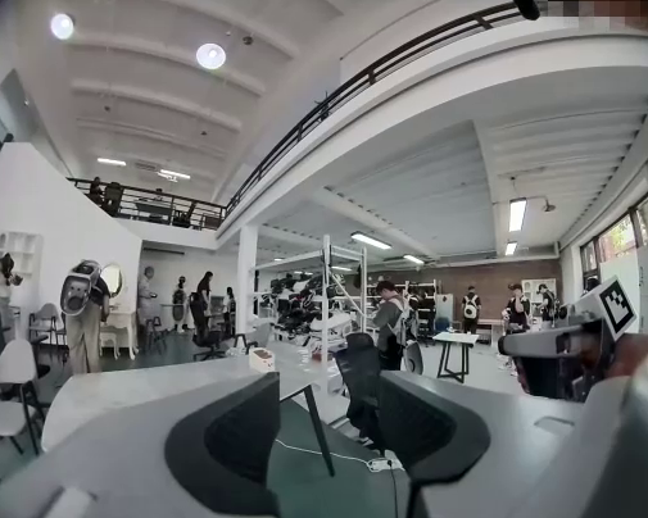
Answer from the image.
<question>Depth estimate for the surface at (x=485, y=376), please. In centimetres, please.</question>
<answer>Roughly 246.4 centimetres.</answer>
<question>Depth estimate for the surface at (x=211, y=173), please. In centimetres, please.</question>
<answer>Roughly 773.0 centimetres.</answer>
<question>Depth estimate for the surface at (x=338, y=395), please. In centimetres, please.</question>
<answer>Roughly 215.0 centimetres.</answer>
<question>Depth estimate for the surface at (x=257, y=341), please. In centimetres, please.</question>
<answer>Roughly 220.3 centimetres.</answer>
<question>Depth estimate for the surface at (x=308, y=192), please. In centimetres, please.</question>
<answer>Roughly 237.9 centimetres.</answer>
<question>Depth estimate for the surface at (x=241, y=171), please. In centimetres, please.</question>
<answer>Roughly 580.2 centimetres.</answer>
